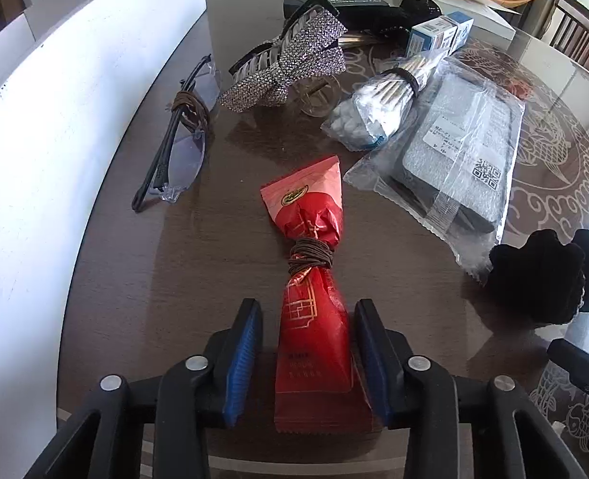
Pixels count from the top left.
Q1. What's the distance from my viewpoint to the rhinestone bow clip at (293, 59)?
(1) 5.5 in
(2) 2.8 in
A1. 1

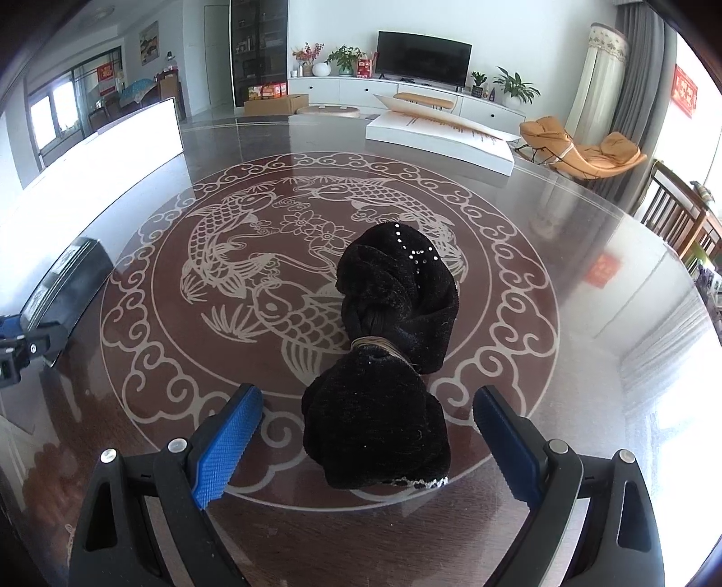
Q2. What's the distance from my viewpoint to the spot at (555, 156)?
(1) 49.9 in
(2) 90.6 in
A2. 1

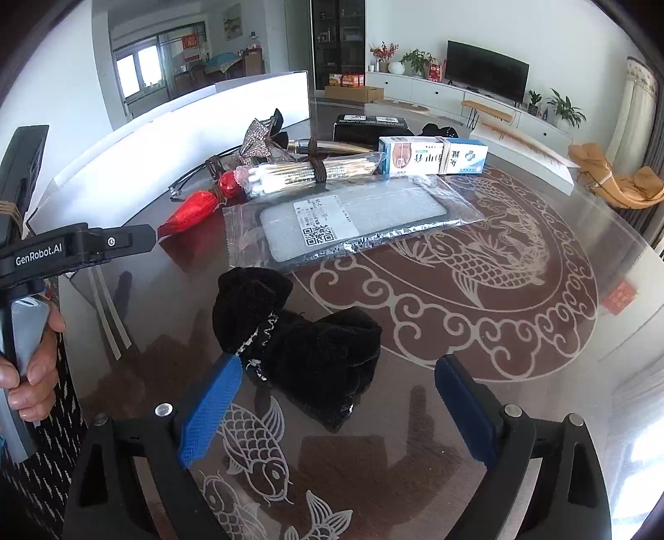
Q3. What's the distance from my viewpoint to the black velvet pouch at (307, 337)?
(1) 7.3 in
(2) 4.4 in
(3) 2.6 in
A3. 2

